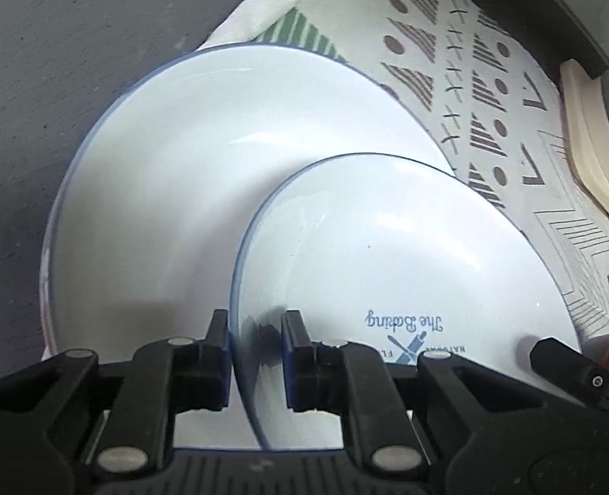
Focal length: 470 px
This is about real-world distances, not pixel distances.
Between the spot at 247,5 and the spot at 445,113, the distance is 161 mm.
The spot at 578,425 appears at a camera distance of 66 mm.
The spot at 247,5 is farther from the camera than the spot at 570,388 by 32 mm.
Measured from the camera, the spot at 360,48 is 275 mm away.
The distance from the camera to the spot at 587,245 comes out to 399 mm.
When the spot at 445,113 and the spot at 165,259 are compared by camera distance, the farther is the spot at 445,113.
distance from the spot at 360,48 to the spot at 578,425 is roughly 260 mm
A straight line from the spot at 570,388 to the spot at 165,259 would be 180 mm long.
